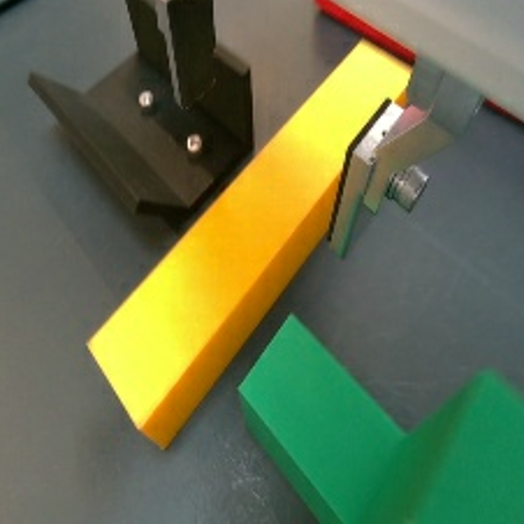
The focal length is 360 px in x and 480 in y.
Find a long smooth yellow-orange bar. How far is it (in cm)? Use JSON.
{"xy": [168, 344], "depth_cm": 14.9}
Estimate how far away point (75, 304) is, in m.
0.202
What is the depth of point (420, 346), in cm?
17.8
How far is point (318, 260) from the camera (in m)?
0.202
